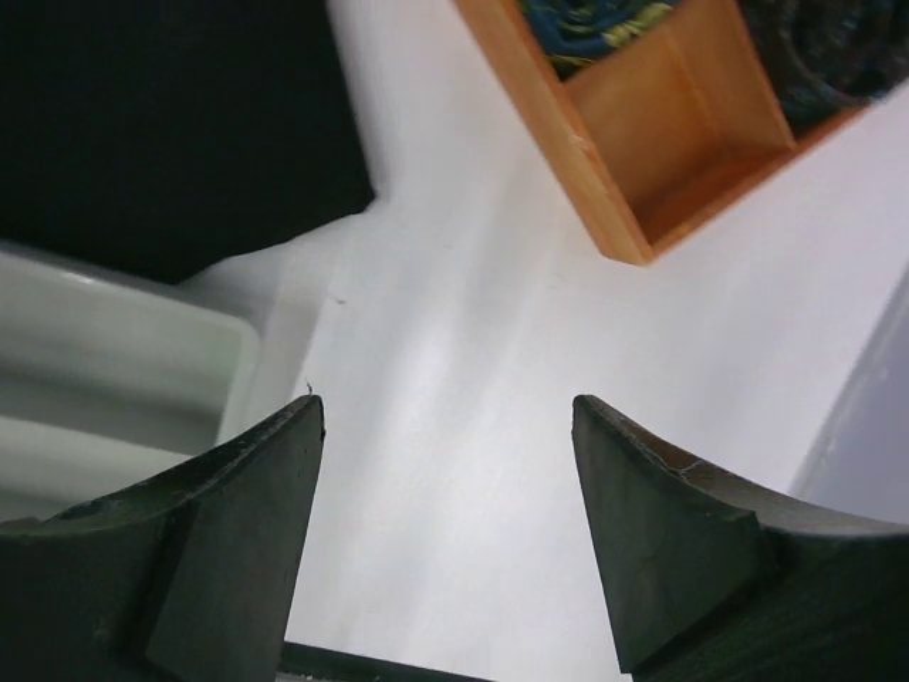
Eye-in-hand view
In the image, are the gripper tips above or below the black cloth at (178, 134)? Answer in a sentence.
The gripper tips appear below the black cloth at (178, 134) in the image.
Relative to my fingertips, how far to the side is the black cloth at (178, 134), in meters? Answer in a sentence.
With respect to the gripper tips, the lateral displacement of the black cloth at (178, 134) is 0.110 m to the left.
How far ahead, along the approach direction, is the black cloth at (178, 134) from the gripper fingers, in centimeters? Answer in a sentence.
The remaining forward travel before the fingers are even with the black cloth at (178, 134) is 12.6 cm.
